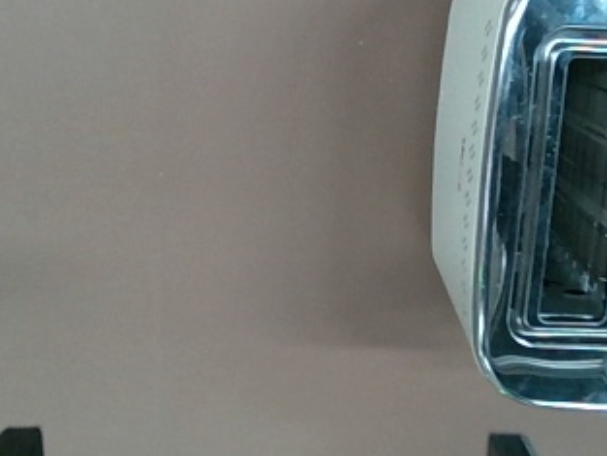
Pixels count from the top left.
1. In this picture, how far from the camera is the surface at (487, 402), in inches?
approx. 24.1 in
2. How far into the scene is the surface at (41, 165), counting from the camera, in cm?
approx. 55.6 cm
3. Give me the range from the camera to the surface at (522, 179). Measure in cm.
approx. 37.4 cm
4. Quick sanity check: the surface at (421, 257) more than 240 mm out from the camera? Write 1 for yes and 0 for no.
1
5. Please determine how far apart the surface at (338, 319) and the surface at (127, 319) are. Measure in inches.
approx. 6.5 in
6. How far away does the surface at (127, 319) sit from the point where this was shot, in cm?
approx. 59.3 cm
